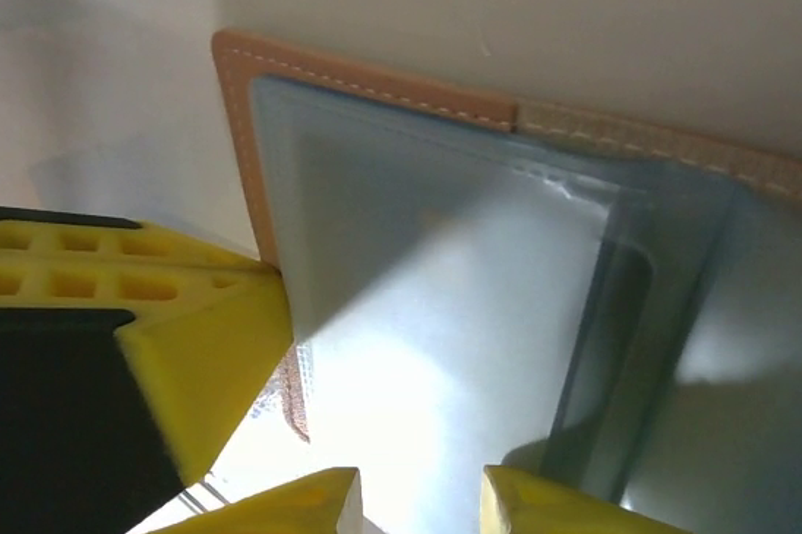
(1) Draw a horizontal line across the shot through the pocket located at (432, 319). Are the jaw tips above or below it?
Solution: The jaw tips appear below the pocket located at (432, 319) in the shot.
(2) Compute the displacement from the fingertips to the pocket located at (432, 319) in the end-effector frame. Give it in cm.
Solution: 0.1 centimeters to the right, 2.5 centimeters up and 1.4 centimeters forward, gripper frame.
